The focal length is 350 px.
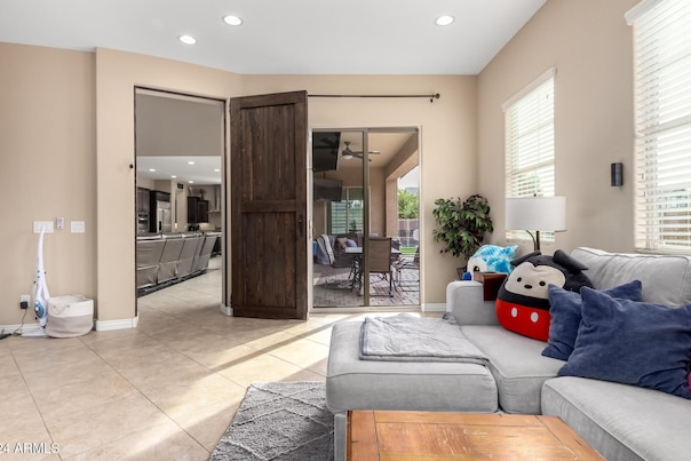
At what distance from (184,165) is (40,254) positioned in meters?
6.18

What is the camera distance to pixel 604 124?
238cm

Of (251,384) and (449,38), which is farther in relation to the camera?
(449,38)

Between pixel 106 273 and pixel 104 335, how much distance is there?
25.0 inches

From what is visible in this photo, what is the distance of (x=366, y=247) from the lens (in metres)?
4.54

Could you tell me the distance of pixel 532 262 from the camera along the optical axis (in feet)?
7.01

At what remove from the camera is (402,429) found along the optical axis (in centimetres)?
110

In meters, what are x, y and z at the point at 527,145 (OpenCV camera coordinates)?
(1.77, -0.82, 3.42)

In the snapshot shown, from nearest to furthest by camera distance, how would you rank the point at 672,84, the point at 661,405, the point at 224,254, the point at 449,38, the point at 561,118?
the point at 661,405 < the point at 672,84 < the point at 561,118 < the point at 449,38 < the point at 224,254

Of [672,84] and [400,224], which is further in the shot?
[400,224]

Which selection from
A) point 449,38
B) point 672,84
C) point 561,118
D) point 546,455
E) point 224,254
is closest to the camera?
point 546,455

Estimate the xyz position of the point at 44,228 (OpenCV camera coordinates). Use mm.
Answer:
(-3144, -26, 3684)

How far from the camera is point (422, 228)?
449 cm

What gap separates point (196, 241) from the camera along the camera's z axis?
7358 millimetres

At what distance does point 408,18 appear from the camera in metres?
3.22

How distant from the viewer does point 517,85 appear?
350 centimetres

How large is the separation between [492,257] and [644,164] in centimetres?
145

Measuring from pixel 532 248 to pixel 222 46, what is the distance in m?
3.70

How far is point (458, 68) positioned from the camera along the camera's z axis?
4.24 metres

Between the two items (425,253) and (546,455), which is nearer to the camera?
(546,455)

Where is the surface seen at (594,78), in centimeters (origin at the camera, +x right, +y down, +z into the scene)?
(174, -106, 246)

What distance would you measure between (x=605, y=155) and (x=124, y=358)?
3.96 meters

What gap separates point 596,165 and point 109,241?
448cm
